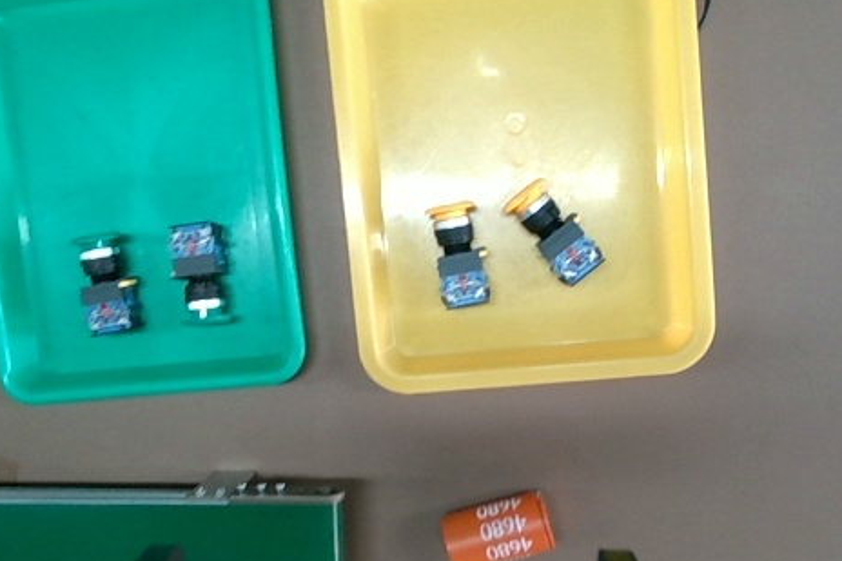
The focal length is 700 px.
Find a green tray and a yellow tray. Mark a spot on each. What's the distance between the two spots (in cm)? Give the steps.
Green tray: pixel (118, 86), depth ≈ 55.4 cm
Yellow tray: pixel (505, 55), depth ≈ 53.1 cm
Offset across the image ≈ 30.5 cm
Depth offset = 55.4 - 53.1 = 2.3 cm
Straight-line distance = sqrt(offset across the image^2 + depth offset^2) = sqrt(30.5^2 + 2.3^2) = 30.6 cm
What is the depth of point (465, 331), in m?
0.55
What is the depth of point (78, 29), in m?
0.55
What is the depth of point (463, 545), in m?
0.53
